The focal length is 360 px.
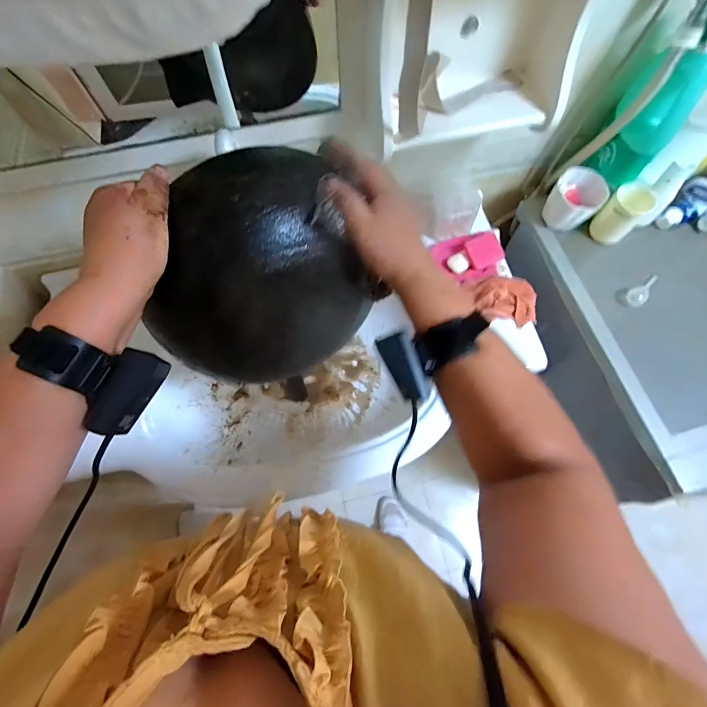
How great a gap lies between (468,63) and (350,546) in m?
0.632

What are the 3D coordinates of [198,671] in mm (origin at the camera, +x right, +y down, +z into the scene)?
(-79, 161, 185)

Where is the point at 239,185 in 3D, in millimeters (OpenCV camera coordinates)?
(-99, -146, 315)

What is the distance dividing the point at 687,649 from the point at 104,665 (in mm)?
289

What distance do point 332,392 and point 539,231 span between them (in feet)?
1.753

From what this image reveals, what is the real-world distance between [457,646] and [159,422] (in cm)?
62.0

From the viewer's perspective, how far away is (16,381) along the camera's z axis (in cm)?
25.3

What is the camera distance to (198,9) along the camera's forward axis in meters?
0.212

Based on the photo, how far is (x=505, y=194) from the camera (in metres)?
0.815

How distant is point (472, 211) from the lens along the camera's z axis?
0.698 metres

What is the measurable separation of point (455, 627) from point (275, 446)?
552 mm

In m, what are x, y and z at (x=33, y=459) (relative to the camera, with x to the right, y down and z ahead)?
(-0.223, 0.074, 0.253)

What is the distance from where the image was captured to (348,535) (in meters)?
0.248

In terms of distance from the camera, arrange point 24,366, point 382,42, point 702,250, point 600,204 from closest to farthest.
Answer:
1. point 24,366
2. point 382,42
3. point 600,204
4. point 702,250

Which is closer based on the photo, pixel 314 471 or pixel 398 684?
pixel 398 684

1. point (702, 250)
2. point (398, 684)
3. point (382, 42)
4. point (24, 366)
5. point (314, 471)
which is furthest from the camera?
point (702, 250)

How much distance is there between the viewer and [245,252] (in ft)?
1.073

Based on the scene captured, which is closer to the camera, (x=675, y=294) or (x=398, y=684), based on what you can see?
(x=398, y=684)

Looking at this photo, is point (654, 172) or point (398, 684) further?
point (654, 172)

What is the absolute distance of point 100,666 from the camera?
0.559ft

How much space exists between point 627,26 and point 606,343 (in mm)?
482

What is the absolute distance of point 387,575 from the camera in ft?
0.682

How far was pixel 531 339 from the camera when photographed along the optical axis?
66.1 centimetres
